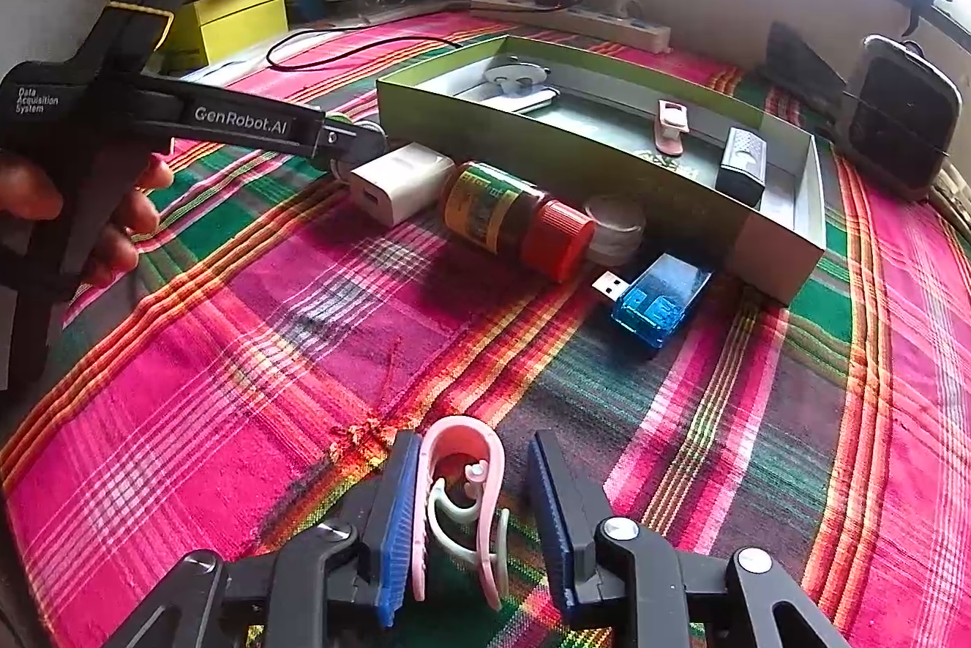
If the robot picked up the box at 589,145, would it need to carry it left or right to reach the white charger at 402,181?
Left.
In terms of width, is the white charger at 402,181 smaller than 12 centimeters?
Yes.
Where the blue USB stick at 650,307 is the reference, is the white charger at 402,181 right or left of it in the photo?
Left.
left or right: which way does the pink clip at 455,436 go to reach the blue USB stick at 650,307?
Right.
